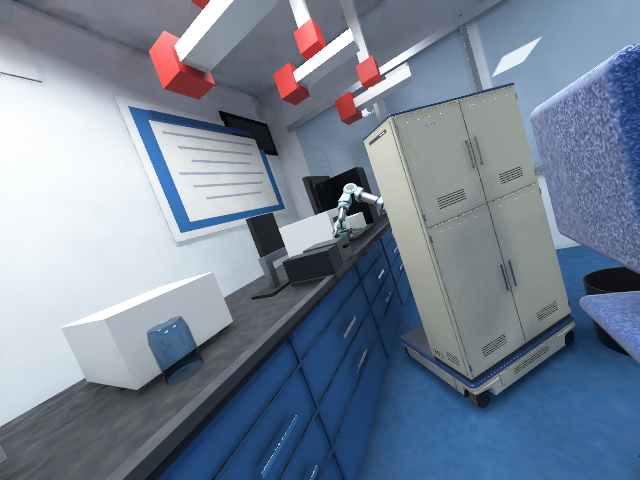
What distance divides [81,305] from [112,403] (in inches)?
46.72

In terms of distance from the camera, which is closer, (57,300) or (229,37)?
(229,37)

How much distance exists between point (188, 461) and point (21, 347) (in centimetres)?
145.1

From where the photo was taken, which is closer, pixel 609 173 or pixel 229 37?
pixel 609 173

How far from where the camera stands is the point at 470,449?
100.3 cm

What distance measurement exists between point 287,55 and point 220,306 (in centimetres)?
322.5

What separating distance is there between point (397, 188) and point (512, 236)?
64.0 cm

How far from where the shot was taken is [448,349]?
3.869 feet

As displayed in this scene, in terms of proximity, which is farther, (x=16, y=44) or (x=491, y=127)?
(x=16, y=44)

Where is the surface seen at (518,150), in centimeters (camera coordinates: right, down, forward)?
(99.8, -45.0, 117.5)

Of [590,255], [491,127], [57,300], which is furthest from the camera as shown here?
[590,255]

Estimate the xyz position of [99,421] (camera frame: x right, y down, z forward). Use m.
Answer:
(-0.565, 0.465, 0.599)

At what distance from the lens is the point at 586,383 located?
43.22 inches

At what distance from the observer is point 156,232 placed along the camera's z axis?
1918 millimetres

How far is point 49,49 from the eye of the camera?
163.0cm

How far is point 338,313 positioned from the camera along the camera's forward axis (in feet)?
4.004

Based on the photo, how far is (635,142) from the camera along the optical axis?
0.439 metres

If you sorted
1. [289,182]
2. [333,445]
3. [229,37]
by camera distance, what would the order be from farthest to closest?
[289,182] > [229,37] > [333,445]

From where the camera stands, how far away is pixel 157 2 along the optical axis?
1.836 m

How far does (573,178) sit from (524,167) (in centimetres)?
64.8

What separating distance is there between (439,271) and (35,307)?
2.148 m

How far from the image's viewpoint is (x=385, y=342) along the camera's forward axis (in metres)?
1.707

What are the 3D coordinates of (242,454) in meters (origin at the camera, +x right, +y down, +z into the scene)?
(-0.212, 0.586, 0.639)
